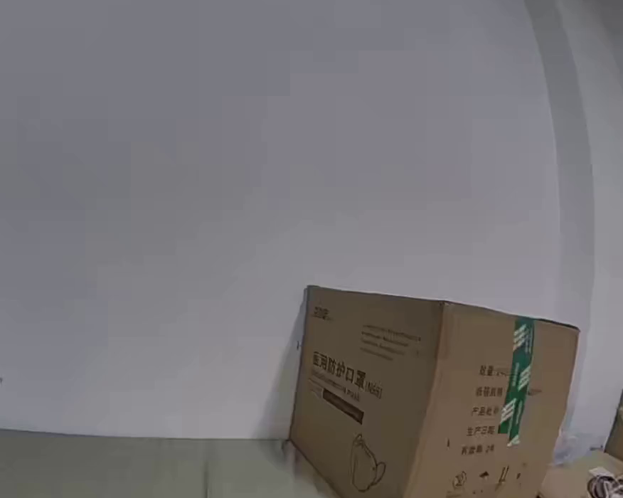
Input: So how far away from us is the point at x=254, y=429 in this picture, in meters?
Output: 1.180 m.
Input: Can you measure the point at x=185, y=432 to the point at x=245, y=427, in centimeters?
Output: 19.1 cm.
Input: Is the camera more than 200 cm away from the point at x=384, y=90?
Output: No.
